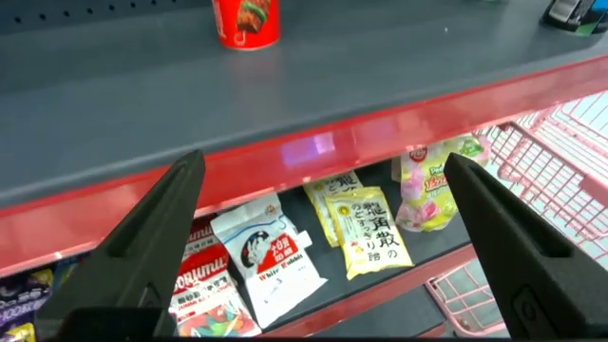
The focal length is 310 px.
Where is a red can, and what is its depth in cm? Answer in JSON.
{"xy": [245, 17], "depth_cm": 30.7}
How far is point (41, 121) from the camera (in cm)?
24.7
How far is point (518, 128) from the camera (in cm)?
58.1
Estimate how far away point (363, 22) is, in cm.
38.2
